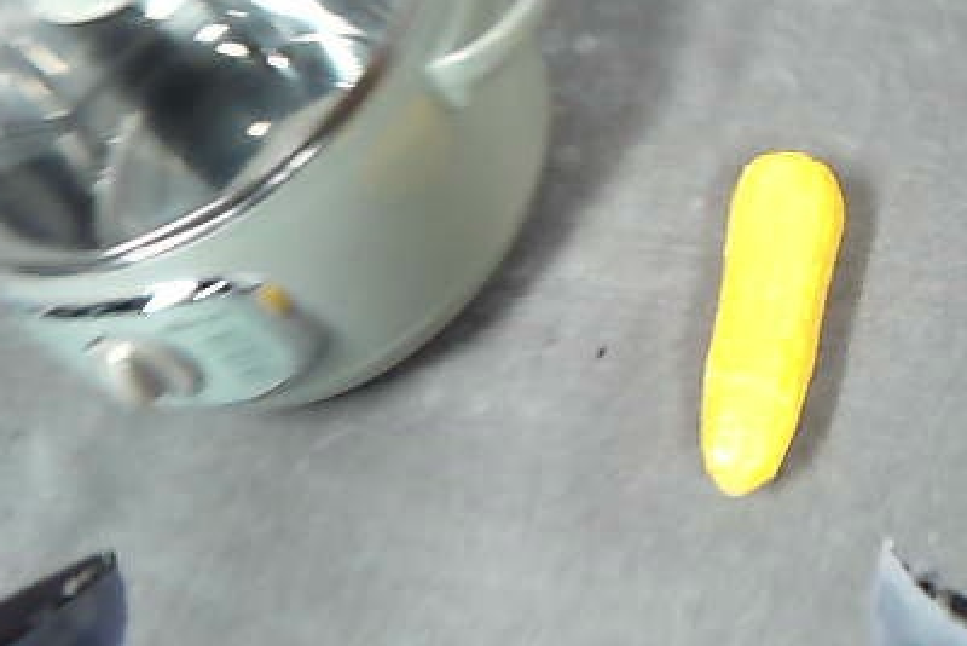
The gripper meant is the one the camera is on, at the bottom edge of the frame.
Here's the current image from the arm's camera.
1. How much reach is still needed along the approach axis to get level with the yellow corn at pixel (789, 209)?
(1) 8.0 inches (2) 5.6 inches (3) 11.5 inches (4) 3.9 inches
3
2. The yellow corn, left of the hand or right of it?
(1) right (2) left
1
